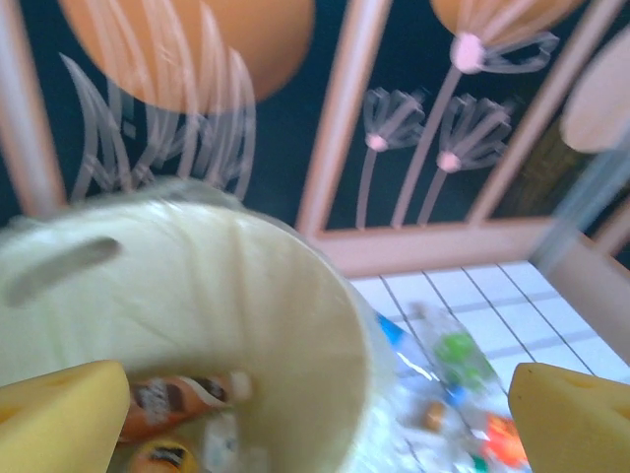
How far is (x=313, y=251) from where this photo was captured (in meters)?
0.316

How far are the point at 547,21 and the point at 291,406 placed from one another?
1.867 feet

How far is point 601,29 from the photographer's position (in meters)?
0.546

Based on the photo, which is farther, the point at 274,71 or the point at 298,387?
the point at 274,71

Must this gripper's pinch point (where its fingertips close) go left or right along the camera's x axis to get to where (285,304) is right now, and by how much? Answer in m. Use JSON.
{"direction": "left", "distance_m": 0.026}

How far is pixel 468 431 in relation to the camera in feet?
1.749

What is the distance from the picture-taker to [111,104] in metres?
0.403

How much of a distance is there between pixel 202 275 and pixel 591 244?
2.713 feet

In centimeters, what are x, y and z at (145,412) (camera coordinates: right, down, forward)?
(-16.5, 17.0, 37.9)

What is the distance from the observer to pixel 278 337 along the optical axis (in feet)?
1.233

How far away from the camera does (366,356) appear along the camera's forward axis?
0.826ft

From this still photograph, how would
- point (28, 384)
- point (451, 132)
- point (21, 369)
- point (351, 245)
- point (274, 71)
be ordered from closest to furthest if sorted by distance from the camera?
point (28, 384), point (21, 369), point (274, 71), point (451, 132), point (351, 245)

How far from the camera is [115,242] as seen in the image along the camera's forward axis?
32.4cm

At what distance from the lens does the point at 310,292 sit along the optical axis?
324mm

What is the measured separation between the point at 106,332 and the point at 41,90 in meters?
0.243

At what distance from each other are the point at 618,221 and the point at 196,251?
32.53 inches

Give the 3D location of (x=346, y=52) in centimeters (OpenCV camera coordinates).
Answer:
(3.9, -21.5, 44.8)

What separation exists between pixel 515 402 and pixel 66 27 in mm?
437

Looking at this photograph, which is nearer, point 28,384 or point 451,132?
point 28,384

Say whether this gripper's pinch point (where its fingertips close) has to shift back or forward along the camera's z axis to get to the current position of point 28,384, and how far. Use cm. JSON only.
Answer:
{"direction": "back", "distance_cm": 1.7}

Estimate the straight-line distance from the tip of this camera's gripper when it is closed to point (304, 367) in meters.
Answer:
0.252

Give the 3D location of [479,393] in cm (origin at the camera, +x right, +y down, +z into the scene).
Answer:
(25.3, 23.5, 58.7)

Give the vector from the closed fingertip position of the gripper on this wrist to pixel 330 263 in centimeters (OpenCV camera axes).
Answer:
(1.2, -1.4, 21.7)

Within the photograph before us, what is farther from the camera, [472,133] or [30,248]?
[472,133]

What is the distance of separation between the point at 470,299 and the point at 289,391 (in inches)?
20.39

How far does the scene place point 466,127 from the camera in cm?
58.7

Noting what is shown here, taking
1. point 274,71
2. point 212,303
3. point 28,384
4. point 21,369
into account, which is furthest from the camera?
point 274,71
